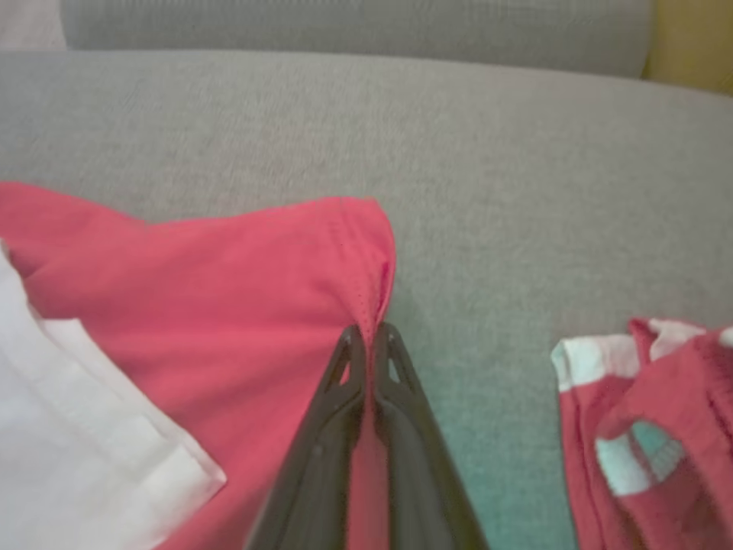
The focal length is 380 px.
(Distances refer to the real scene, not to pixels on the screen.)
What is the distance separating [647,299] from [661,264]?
0.021 m

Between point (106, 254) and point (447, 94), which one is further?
point (447, 94)

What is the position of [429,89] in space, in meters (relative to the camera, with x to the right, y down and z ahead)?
(0.035, -0.101, 0.214)

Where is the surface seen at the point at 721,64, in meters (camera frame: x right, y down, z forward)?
(0.306, -0.182, 0.322)

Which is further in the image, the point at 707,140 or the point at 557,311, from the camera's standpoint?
the point at 707,140

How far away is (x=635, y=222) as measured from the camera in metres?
0.171

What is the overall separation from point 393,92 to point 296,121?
0.056 metres

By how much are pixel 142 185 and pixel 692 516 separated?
0.238m

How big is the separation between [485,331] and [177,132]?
0.172 m

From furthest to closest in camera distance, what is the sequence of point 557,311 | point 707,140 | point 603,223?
point 707,140
point 603,223
point 557,311

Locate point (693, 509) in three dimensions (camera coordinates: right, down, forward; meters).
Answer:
(0.100, 0.071, 0.105)

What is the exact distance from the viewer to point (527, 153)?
0.189 m

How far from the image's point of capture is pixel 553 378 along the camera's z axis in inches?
5.31

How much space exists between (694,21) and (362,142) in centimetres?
36.8

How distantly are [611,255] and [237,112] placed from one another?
18.9 cm

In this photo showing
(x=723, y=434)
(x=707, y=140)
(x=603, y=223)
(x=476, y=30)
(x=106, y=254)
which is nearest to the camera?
(x=723, y=434)

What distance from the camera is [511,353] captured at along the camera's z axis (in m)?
0.138

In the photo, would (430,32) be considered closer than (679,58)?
Yes

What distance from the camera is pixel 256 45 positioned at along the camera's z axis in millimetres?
329

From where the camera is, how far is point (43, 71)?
8.69 inches

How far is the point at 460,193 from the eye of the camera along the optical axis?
6.80 inches

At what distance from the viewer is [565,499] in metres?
0.117

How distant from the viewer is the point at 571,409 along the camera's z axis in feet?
0.409
